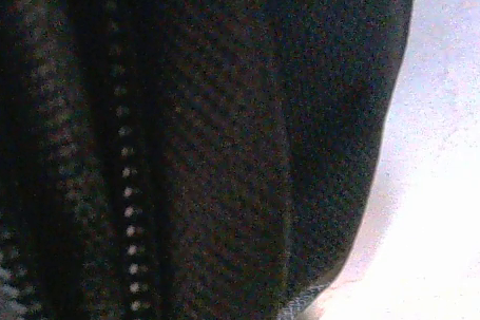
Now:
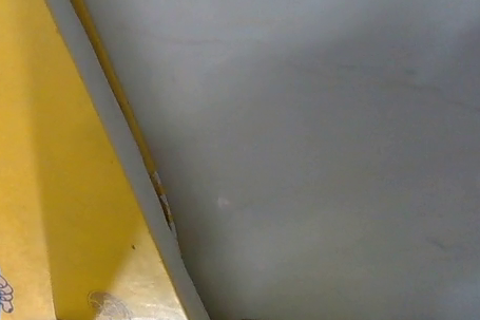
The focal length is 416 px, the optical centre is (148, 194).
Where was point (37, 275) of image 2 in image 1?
out of view
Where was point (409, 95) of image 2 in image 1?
out of view
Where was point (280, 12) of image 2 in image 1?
out of view
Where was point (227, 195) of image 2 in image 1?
out of view
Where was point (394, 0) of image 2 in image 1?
out of view
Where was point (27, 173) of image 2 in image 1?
out of view
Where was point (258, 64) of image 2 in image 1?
out of view
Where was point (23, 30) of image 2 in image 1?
out of view
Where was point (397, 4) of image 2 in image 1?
out of view
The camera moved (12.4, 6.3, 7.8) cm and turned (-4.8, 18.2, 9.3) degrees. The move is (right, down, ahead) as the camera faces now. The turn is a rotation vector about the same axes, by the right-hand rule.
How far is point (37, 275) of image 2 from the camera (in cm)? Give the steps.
Match in image 1: out of view, so can't triangulate
Depth by eye ≈ 8.3 cm
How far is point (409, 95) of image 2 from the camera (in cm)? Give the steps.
Match in image 1: out of view, so can't triangulate
Depth by eye ≈ 5.7 cm
